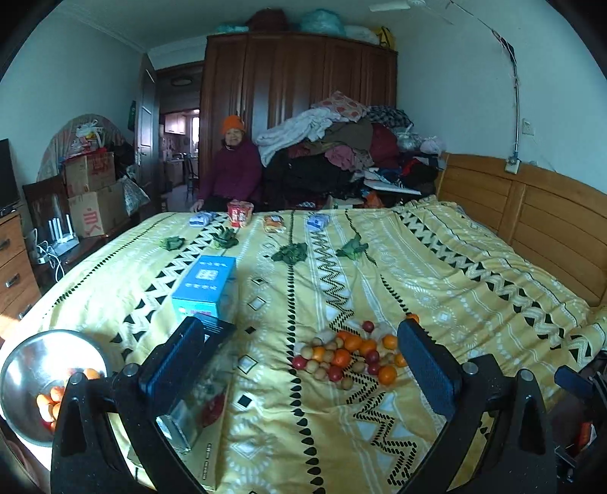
Query: What's the distance to the person seen at (233, 171) from the camera position? (Unit: m)
Result: 1.59
Query: Depth-wise, which is further back, the surface at (315, 119) or the blue box seen at (207, 285)?
Result: surface at (315, 119)
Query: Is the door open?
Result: Yes, the door is open.
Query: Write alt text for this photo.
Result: A bedroom seen from behind two dark grippers, with fruit and packages spread on a bed and a person in an orange hat at the far side.
Query: Tell me whether the surface at (481, 211) is closer to the camera than the surface at (369, 124). Yes or no?
Result: Yes.
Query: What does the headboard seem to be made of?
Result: Wood
Query: What depth would a depth sensor at the camera report for the yellow patterned bedspread seen at (436, 274)? (Unit: m)
Result: 0.73
